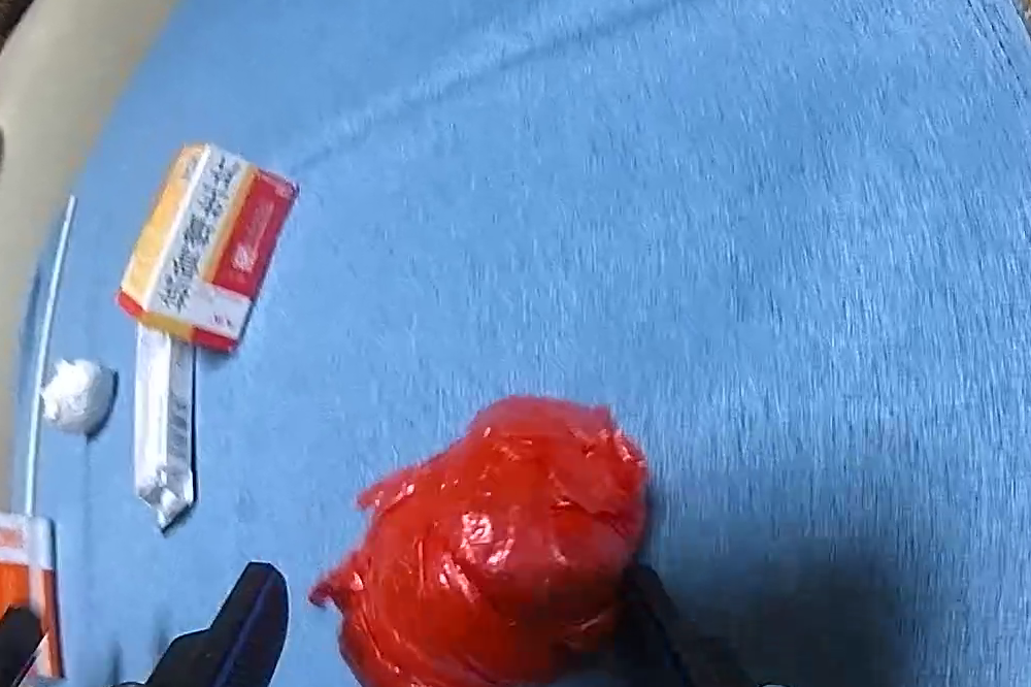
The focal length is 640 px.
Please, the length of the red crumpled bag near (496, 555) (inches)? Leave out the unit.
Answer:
3.0
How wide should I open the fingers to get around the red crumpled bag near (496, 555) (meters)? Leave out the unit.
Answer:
0.051
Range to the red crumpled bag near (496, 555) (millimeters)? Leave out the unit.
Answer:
108
